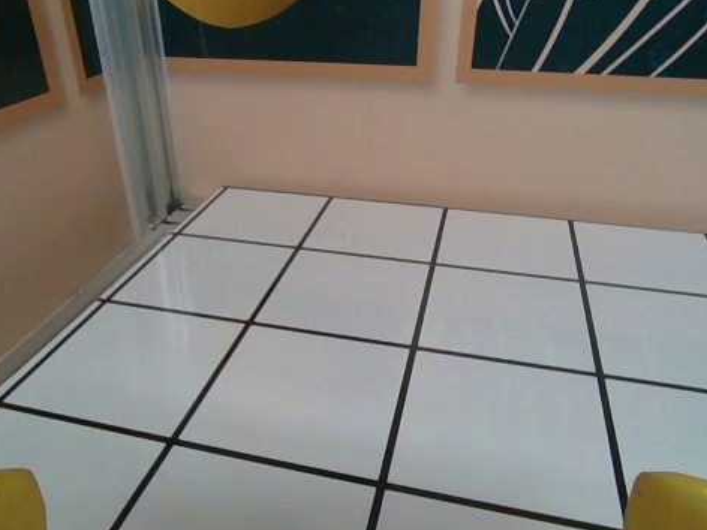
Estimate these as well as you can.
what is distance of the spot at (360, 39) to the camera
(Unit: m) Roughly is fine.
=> 0.47
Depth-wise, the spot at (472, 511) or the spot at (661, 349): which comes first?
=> spot at (472, 511)
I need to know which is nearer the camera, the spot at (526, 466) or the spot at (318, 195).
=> spot at (526, 466)
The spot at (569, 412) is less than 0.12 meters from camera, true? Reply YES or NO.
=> NO
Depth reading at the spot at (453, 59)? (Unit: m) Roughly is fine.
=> 0.46
